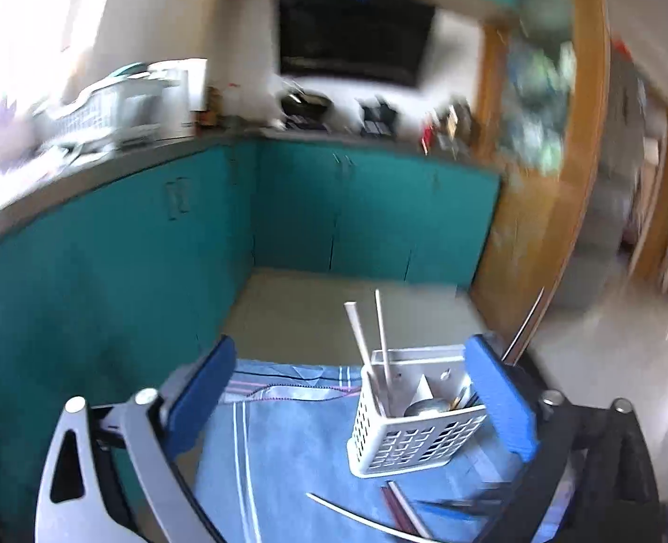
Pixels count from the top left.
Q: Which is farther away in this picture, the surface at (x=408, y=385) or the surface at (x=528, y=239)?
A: the surface at (x=528, y=239)
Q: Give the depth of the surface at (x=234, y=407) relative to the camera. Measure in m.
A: 0.36 m
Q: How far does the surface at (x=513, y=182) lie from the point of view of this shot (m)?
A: 1.21 m
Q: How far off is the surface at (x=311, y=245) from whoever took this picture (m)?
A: 1.50 m
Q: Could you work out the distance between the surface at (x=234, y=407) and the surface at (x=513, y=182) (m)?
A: 1.49 m
